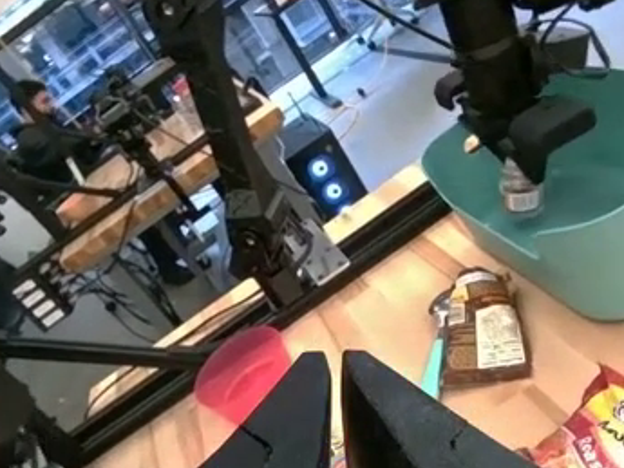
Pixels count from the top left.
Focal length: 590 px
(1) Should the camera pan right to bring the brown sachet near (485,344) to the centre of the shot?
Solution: yes
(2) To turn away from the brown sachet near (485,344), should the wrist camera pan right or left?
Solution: left
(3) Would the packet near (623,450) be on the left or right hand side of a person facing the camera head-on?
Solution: left
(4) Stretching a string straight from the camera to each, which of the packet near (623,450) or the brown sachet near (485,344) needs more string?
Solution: the brown sachet
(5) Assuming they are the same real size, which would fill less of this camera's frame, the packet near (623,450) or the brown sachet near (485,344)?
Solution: the brown sachet
